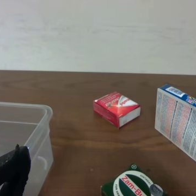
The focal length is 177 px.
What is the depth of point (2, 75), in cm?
57.7
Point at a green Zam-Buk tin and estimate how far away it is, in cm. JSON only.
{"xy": [132, 185], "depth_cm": 23.3}
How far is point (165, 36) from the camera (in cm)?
54.2
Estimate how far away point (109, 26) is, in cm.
53.0
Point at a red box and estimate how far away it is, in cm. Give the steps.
Position in the image: (117, 108)
Edge pixels: (101, 97), (132, 119)
Size in the image = √((132 - 101)² + (119 - 97)²) = 38 px
Actual size ≈ 8.5 cm
Distance from the camera = focal length · actual size / size in the image = 177 · 8.5 / 38 = 39.6 cm
